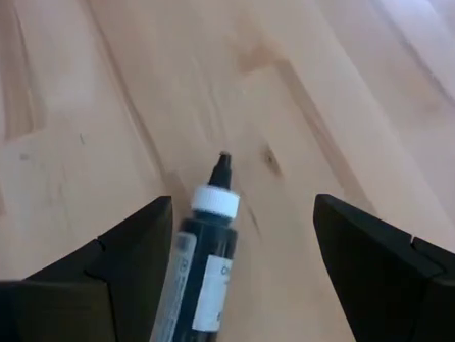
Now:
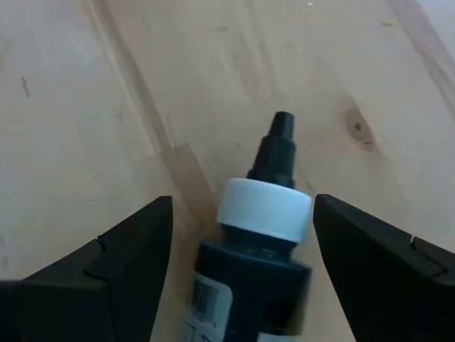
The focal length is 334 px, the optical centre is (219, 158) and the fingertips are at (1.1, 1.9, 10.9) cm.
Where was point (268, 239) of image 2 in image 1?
[218, 216]
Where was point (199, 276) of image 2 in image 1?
[182, 234]
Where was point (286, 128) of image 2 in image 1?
[226, 162]
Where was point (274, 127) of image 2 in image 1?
[220, 160]
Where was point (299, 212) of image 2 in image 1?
[234, 204]
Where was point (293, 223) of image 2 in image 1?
[231, 209]
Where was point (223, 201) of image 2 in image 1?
[194, 197]
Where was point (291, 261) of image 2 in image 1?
[228, 227]
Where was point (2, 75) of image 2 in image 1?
[68, 131]
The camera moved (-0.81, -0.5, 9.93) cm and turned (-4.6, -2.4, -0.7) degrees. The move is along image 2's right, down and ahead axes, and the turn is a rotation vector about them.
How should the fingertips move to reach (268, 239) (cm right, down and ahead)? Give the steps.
Same point in image 1: (218, 216)
Lens distortion: small
Corrected for the turn = (218, 216) rotated by (4.6, 2.4, 0.7) degrees = (231, 189)
Disparity in y = 189 - 239 = -50 px
Pixels from centre = 189 - 158 = 31 px
Depth = (focal length * move down - pixels from centre * move ahead) / disparity = (334 * (-0.5) - 31 * 9.93) / (-50) = (-167 - 307.83) / (-50) = -474.83 / (-50) = 9.5 cm
Right of the camera = (x - centre x) * depth / focal length = (268 - 219) * 9.5 / 334 = 1.4 cm
Down from the camera = (y - centre y) * depth / focal length = (239 - 158) * 9.5 / 334 = 2.3 cm
Offset = (right, down, depth) - fingertips = (1.4, 2.3, 9.5) - (1.1, 1.9, 10.9) = (0.3, 0.4, -1.4) cm
Between the fingers? yes
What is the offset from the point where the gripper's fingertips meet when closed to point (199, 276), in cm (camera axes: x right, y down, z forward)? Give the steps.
Same point in image 1: (182, 234)
Lens distortion: small
Corrected for the turn = (182, 234) rotated by (4.6, 2.4, 0.7) degrees = (196, 206)
Disparity in y = 206 - 276 = -70 px
Pixels from centre = 206 - 158 = 48 px
Depth = (focal length * move down - pixels from centre * move ahead) / disparity = (334 * (-0.5) - 48 * 9.93) / (-70) = (-167 - 476.64) / (-70) = -643.64 / (-70) = 9.2 cm
Right of the camera = (x - centre x) * depth / focal length = (199 - 219) * 9.2 / 334 = -0.6 cm
Down from the camera = (y - centre y) * depth / focal length = (276 - 158) * 9.2 / 334 = 3.3 cm
Offset = (right, down, depth) - fingertips = (-0.6, 3.3, 9.2) - (1.1, 1.9, 10.9) = (-1.7, 1.4, -1.7) cm
Between the fingers? yes
